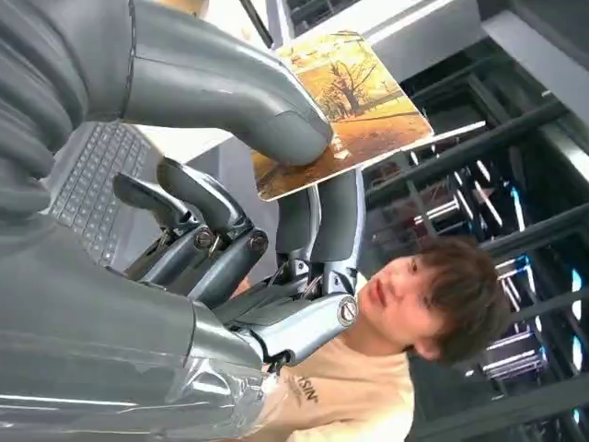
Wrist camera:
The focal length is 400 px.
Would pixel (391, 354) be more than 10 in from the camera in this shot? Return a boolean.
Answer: True
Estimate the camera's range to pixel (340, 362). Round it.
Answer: 27 in.
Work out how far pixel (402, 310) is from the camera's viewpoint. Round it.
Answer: 24 in.
